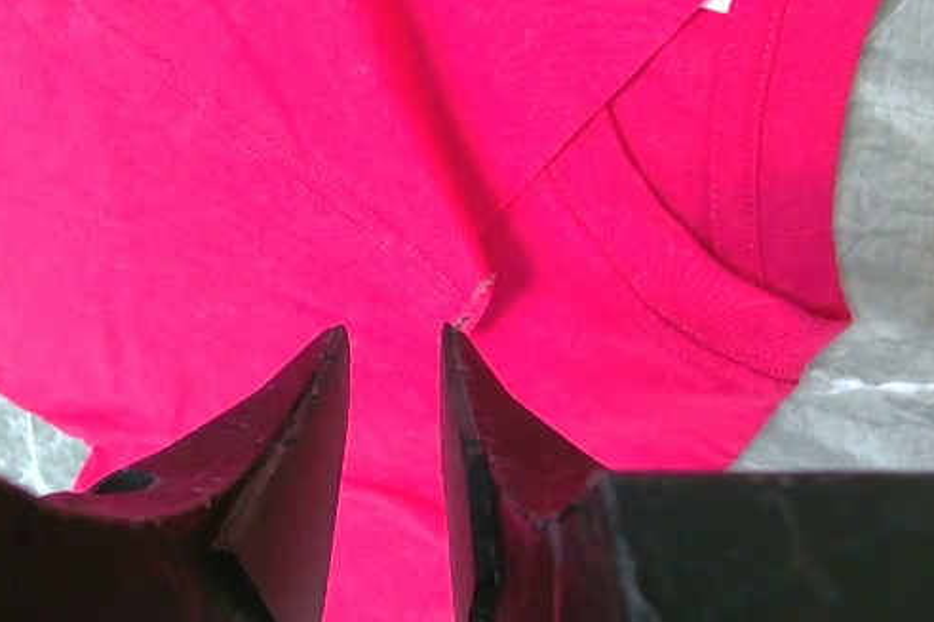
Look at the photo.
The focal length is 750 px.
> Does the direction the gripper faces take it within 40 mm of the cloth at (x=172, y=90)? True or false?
False.
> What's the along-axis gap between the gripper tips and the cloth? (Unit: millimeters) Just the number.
114
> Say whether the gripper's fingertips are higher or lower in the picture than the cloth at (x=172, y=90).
Lower.
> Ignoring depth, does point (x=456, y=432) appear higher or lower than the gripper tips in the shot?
Lower.
